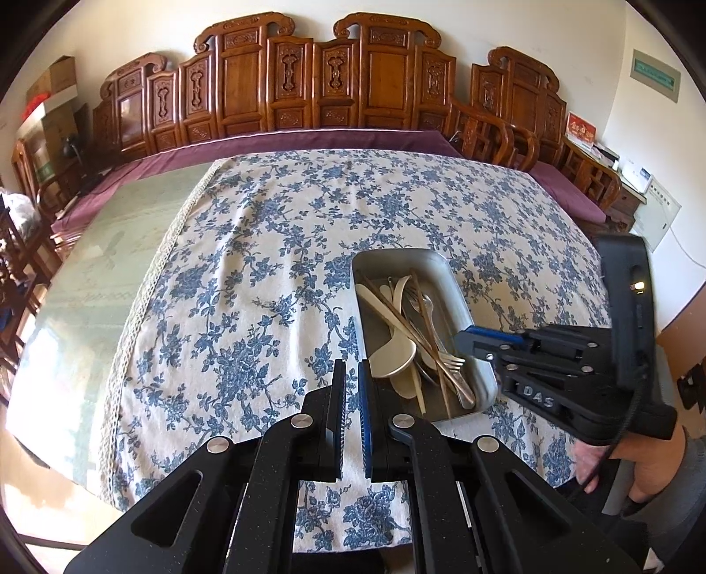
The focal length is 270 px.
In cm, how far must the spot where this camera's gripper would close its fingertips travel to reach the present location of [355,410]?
14.9

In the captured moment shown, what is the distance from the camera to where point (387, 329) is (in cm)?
31.1

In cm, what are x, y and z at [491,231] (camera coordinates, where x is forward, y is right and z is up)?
(46.1, 26.6, 13.2)

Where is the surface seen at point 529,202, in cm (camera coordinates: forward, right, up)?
(57.0, 46.4, 25.8)

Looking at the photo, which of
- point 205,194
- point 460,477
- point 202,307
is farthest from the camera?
point 205,194

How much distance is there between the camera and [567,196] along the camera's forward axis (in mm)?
859

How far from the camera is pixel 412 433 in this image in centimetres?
7.2

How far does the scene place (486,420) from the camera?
252 millimetres

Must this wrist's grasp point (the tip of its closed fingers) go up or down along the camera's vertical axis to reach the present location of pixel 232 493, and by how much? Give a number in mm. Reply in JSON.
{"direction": "down", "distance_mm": 19}

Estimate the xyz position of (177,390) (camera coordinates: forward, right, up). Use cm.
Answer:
(25.1, -20.1, -10.4)

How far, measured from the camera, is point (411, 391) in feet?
0.81

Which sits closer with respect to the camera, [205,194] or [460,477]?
[460,477]

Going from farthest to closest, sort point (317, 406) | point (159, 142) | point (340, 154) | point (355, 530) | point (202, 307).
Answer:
point (159, 142), point (340, 154), point (202, 307), point (355, 530), point (317, 406)

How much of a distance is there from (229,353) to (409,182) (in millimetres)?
491

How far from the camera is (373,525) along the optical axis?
0.19 m

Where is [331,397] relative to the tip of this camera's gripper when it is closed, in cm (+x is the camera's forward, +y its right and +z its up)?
(-3.9, -0.7, 0.1)

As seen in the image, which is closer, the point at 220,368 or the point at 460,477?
the point at 460,477

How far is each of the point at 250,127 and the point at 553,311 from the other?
1.39 metres

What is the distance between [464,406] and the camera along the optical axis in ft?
0.81

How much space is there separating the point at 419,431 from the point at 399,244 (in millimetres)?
368

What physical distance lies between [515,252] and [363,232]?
0.28 m

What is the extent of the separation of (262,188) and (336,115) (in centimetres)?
87.6

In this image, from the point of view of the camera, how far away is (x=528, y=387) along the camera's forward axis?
11.9 centimetres

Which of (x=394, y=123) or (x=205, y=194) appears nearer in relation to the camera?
(x=205, y=194)

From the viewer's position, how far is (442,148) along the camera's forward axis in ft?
3.29

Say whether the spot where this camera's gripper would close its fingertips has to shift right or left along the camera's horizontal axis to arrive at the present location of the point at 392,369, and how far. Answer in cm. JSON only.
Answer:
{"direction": "right", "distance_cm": 3.8}

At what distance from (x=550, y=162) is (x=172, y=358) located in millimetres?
1957
